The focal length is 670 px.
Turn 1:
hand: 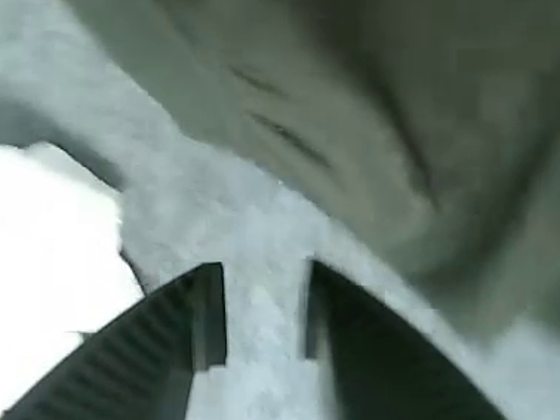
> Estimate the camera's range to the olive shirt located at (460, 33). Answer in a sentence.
The camera sees the olive shirt located at (460, 33) at a depth of 203 millimetres.
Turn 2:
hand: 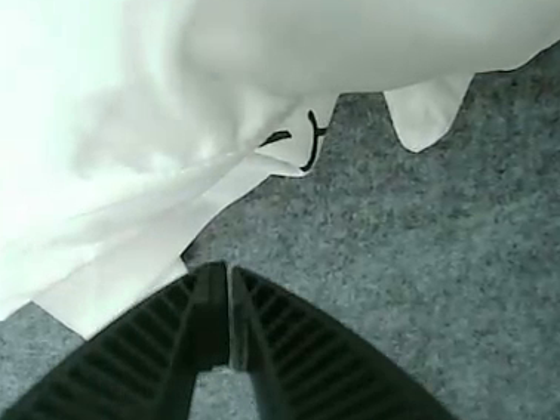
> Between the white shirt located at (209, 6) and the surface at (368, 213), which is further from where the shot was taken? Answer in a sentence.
Between the surface at (368, 213) and the white shirt located at (209, 6), the greater distance from the camera belongs to the surface at (368, 213).
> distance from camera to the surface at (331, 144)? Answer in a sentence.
In this image, the depth of the surface at (331, 144) is roughly 199 millimetres.
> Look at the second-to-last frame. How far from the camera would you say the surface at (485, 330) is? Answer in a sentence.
Relative to the camera, the surface at (485, 330) sits at a depth of 236 millimetres.
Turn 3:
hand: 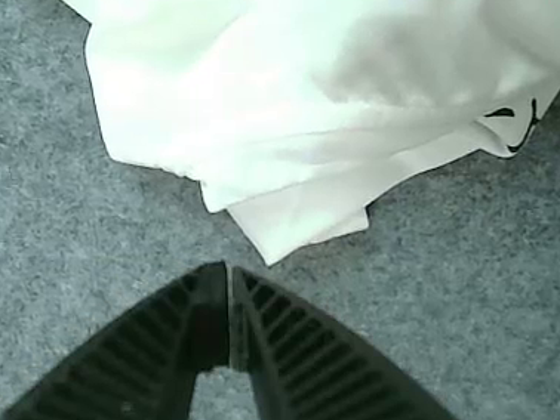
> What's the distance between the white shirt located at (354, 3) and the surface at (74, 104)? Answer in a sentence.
A straight line from the white shirt located at (354, 3) to the surface at (74, 104) would be 113 millimetres long.
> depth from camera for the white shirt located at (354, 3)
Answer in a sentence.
The estimated depth of the white shirt located at (354, 3) from the camera is 172 millimetres.
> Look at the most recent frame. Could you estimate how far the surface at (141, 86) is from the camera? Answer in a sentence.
The distance from the camera to the surface at (141, 86) comes out to 209 millimetres.
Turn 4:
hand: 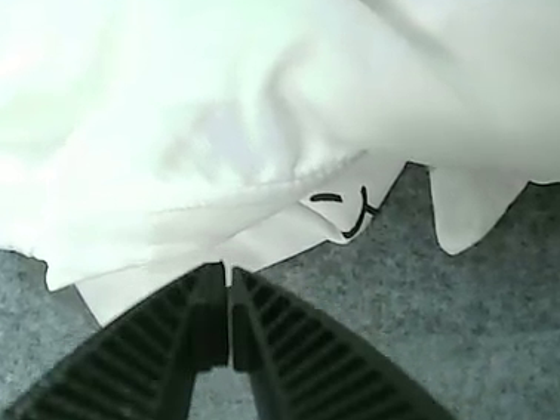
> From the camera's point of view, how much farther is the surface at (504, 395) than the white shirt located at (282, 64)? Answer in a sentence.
With the white shirt located at (282, 64) set to zero depth, the surface at (504, 395) sits at 45 millimetres.
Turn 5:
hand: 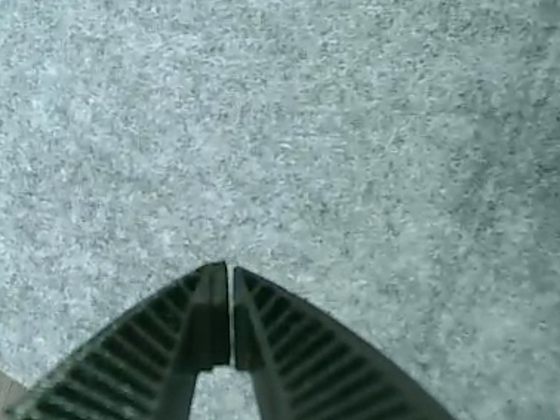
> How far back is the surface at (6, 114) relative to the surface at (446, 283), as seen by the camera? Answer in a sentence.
Behind the surface at (446, 283), at a greater camera distance, sits the surface at (6, 114), by 61 millimetres.
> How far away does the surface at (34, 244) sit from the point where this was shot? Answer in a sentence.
From where the picture was taken, the surface at (34, 244) is about 278 millimetres away.
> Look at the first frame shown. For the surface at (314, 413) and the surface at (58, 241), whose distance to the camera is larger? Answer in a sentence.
Looking at the surface at (314, 413) and the surface at (58, 241), the one further back is the surface at (314, 413).
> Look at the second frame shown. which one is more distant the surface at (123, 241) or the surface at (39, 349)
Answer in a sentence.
Of the surface at (123, 241) and the surface at (39, 349), the more distant from the viewpoint is the surface at (39, 349).
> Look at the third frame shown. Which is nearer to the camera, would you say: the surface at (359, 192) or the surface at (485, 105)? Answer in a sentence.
Between the surface at (359, 192) and the surface at (485, 105), the lens is nearest to the surface at (485, 105).
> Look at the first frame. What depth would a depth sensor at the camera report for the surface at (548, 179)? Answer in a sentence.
The camera is separated from the surface at (548, 179) by 215 millimetres.
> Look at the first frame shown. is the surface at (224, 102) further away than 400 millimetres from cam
No
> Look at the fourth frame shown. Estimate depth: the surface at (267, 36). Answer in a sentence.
Looking through the camera, the surface at (267, 36) is about 174 millimetres away.
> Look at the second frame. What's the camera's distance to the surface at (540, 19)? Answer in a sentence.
From the lens, the surface at (540, 19) is about 156 millimetres away.
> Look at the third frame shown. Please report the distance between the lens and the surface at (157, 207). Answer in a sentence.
The z-distance from the camera to the surface at (157, 207) is 242 millimetres.
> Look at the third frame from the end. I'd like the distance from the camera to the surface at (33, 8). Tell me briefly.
The depth of the surface at (33, 8) is 227 millimetres.
